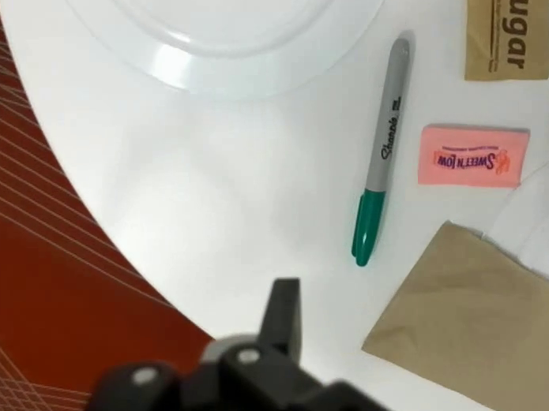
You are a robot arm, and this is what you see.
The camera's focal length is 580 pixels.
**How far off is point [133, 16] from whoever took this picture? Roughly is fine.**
321 millimeters

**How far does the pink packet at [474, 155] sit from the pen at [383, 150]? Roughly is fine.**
55 millimeters

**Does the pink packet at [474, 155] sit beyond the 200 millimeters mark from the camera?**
yes

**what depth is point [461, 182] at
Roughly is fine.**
341 millimeters

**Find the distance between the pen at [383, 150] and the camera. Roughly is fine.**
333 millimeters

